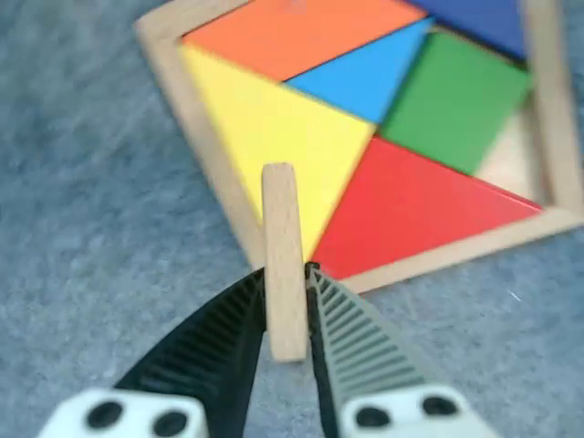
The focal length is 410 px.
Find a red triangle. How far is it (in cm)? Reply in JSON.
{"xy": [404, 205], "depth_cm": 14.6}
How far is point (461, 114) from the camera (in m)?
0.131
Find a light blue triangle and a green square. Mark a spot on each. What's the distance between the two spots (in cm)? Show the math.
Light blue triangle: at (359, 82), depth: about 13.0 cm
Green square: at (461, 91), depth: about 12.9 cm
Difference across the image: about 3.1 cm
Depth difference = 13.0 - 12.9 = 0.1 cm
Straight-line distance = sqrt(difference across the image^2 + depth difference^2) = sqrt(3.1^2 + 0.1^2) = 3.1 cm
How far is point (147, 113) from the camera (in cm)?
15.3
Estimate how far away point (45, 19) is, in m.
0.143
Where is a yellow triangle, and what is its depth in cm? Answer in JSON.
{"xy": [266, 122], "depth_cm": 13.9}
